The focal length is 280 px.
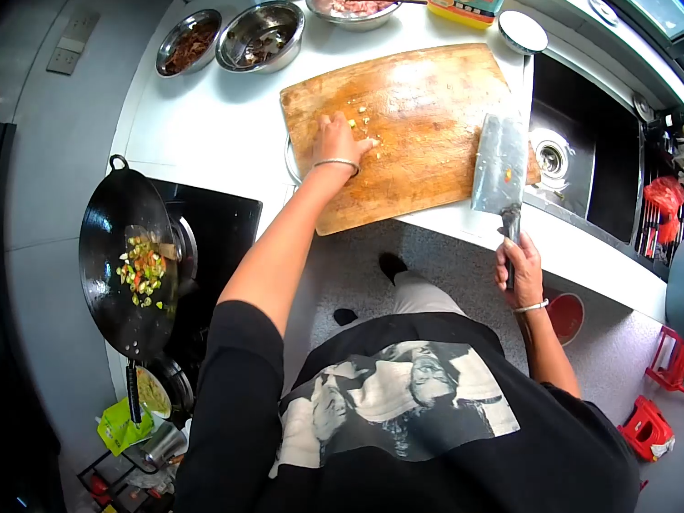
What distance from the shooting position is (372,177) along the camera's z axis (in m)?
0.469

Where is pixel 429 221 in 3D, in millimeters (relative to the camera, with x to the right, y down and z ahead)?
(154, -63, 475)

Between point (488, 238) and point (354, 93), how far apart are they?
360 millimetres

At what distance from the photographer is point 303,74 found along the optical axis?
1.630 ft

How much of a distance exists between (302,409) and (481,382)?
0.163m

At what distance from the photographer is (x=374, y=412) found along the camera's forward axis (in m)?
0.218

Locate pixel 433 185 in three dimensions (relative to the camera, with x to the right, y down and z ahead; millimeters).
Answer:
(156, -124, 454)

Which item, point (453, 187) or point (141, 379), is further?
point (141, 379)

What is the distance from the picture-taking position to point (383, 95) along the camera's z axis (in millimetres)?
444

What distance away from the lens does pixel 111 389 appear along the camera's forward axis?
64.9 centimetres

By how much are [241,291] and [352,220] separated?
26.1 cm

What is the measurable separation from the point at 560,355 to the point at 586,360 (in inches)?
58.45

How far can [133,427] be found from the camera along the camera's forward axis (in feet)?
2.019

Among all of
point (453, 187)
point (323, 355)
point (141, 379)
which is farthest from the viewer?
point (141, 379)

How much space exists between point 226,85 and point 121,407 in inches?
40.72

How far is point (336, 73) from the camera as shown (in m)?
0.457

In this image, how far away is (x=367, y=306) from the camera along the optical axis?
1.360 meters

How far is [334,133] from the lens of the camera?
37.2cm

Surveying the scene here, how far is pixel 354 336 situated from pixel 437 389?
18.6 cm

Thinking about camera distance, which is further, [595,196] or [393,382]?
[595,196]

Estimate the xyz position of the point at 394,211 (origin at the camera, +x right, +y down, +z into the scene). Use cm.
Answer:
(9.0, -7.9, 47.6)

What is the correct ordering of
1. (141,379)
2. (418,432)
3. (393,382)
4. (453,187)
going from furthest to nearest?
(141,379)
(453,187)
(393,382)
(418,432)

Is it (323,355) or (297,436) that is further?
(323,355)
